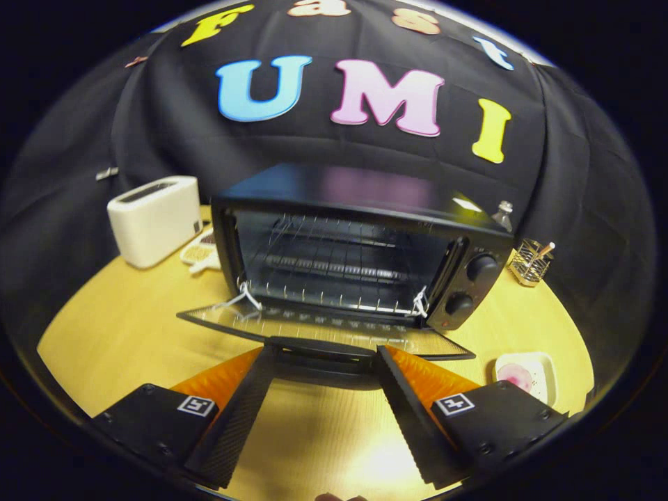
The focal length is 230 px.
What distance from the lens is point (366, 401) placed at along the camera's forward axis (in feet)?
0.65

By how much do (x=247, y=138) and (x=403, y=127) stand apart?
510 millimetres

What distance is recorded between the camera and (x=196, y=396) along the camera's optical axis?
0.07 meters

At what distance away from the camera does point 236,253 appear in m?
0.25

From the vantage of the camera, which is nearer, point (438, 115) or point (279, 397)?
point (279, 397)

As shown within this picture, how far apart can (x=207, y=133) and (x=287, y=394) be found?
844 mm

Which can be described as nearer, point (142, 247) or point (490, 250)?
point (490, 250)

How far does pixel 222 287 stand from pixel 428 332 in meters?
0.33

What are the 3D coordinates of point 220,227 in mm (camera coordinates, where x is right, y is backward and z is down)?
(-119, -219, -28)

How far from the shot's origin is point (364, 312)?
270mm

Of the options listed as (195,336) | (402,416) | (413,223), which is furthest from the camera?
(195,336)

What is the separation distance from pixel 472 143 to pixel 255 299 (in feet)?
2.87

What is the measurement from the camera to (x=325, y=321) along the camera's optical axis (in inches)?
11.68

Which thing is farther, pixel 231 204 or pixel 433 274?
pixel 433 274

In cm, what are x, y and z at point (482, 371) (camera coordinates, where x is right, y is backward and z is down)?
(21.0, -22.2, 18.8)

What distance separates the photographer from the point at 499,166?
66.5cm

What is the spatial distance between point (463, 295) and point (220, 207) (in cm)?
29.0

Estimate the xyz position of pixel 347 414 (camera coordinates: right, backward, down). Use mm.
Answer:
(17, -182, 199)

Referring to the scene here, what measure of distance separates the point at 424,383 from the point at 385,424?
161 mm

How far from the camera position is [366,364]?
0.13 m

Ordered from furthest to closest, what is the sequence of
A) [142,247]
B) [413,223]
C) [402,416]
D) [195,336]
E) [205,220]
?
1. [205,220]
2. [142,247]
3. [195,336]
4. [413,223]
5. [402,416]

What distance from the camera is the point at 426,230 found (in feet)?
0.64

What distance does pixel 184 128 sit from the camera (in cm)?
55.9
